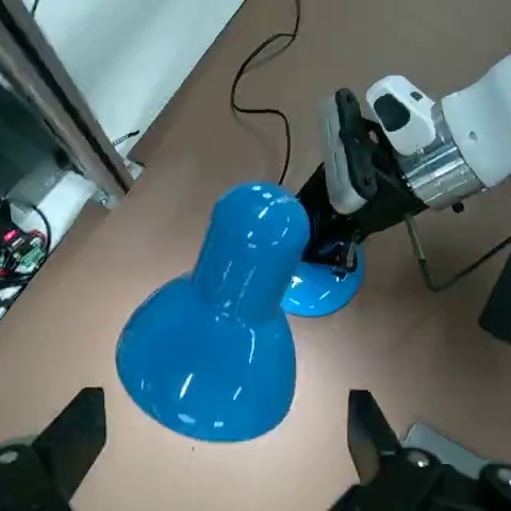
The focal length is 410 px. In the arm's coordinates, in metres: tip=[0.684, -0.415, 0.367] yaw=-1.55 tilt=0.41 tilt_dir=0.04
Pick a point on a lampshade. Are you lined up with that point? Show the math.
Lampshade: pixel (223, 341)
Where the gripper would land: (237, 392)
Gap right in the image ≈ -0.007 m
Gap up in the image ≈ 0.026 m
Image right, in the arm's axes = (cos(yaw), sin(yaw)) = (cos(-1.55), sin(-1.55)) = (0.021, -1.000)
Image up, in the arm's axes = (-sin(yaw), cos(yaw)) = (1.000, 0.021)
Move = gap right * image right + gap up * image up = -0.007 * (0.021, -1.000) + 0.026 * (1.000, 0.021) = (0.026, 0.008) m
New position = tip + move = (0.684, -0.415) + (0.026, 0.008) = (0.710, -0.407) m
Length of the move = sqrt(0.026^2 + 0.008^2) = 0.027 m
Lined up (within 0.02 m)? 0.027 >= 0.02, so no
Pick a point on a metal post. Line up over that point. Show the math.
Metal post: pixel (48, 96)
Where the gripper would land: (237, 392)
Gap right in the image ≈ -0.175 m
Gap up in the image ≈ 0.249 m
Image right, in the arm's axes = (cos(yaw), sin(yaw)) = (cos(-1.55), sin(-1.55)) = (0.021, -1.000)
Image up, in the arm's axes = (-sin(yaw), cos(yaw)) = (1.000, 0.021)
Move = gap right * image right + gap up * image up = -0.175 * (0.021, -1.000) + 0.249 * (1.000, 0.021) = (0.245, 0.180) m
New position = tip + move = (0.684, -0.415) + (0.245, 0.180) = (0.929, -0.235) m
Length of the move = sqrt(0.245^2 + 0.180^2) = 0.304 m
Lined up already (within 0.02 m)? 0.304 >= 0.02, so no
